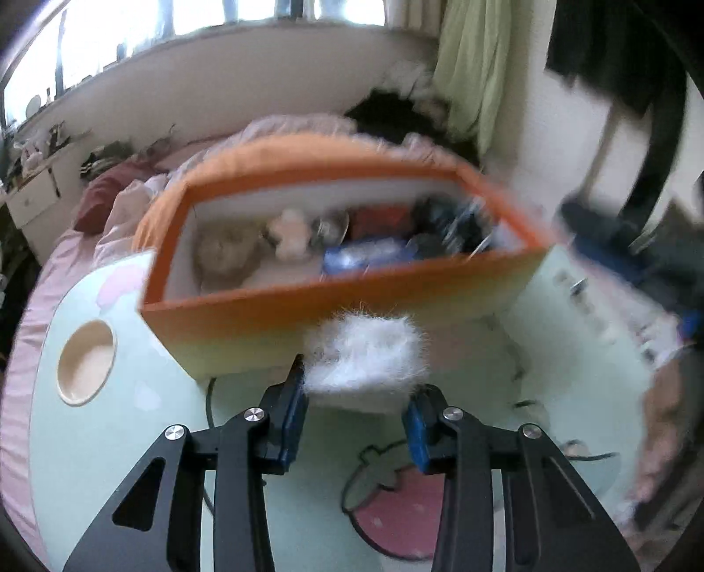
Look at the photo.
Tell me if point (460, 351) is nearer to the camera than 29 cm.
Yes

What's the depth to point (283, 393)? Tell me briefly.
Roughly 8.8 cm.

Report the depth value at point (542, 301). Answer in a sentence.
That's 20.6 cm.

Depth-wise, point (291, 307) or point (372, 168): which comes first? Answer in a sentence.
It looks like point (291, 307) is nearer.

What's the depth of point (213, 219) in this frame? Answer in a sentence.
It's 18.7 cm away.

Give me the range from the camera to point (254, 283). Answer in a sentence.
I'd estimate 18.7 cm.

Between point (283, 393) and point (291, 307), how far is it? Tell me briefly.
Around 3.6 cm, point to point.

